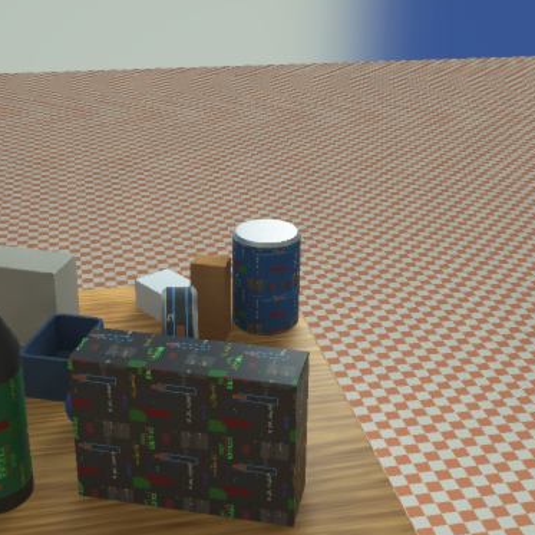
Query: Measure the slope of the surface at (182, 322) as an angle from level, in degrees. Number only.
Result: 52
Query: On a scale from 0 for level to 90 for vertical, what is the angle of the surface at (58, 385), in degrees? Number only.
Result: 90
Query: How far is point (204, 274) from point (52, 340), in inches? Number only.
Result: 6.6
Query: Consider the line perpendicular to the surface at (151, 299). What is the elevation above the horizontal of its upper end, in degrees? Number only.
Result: 1
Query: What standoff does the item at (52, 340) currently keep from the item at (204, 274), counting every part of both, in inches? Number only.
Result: 3.8
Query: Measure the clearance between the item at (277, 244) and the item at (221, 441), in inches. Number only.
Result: 9.5
